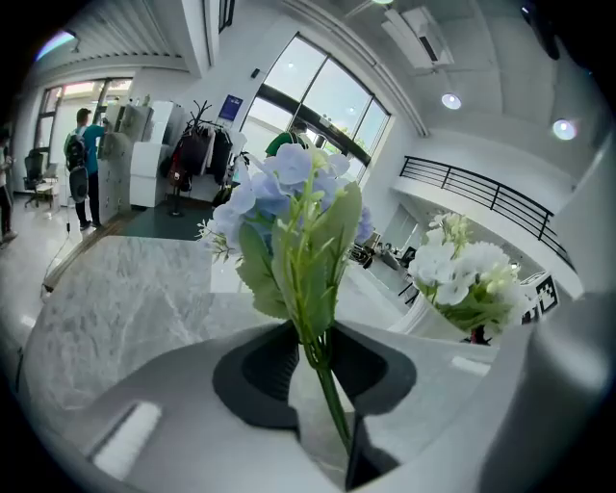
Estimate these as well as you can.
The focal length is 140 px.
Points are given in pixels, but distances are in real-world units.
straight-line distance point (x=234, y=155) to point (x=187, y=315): 9.2 feet
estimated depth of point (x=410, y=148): 12.7 feet
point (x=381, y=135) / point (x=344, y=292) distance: 16.7 feet
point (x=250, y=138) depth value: 7.9 feet
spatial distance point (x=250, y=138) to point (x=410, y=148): 16.6 feet
